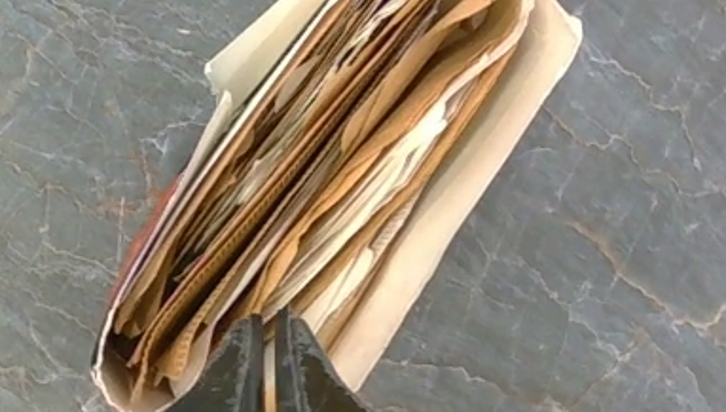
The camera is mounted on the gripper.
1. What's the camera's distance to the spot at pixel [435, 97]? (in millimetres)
198 mm
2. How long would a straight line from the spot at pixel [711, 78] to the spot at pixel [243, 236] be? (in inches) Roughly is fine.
10 in
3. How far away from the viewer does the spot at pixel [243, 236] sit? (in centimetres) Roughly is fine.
19 cm
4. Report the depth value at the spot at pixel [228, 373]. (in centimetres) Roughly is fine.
11 cm
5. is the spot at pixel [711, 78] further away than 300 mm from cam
yes
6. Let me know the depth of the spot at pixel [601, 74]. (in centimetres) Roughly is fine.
35 cm
